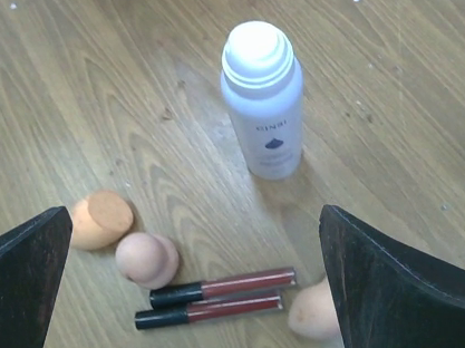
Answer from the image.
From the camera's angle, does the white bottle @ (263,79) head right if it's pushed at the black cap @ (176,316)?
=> no
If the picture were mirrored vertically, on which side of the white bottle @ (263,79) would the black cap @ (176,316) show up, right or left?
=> left
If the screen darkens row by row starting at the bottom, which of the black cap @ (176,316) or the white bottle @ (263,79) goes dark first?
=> the black cap
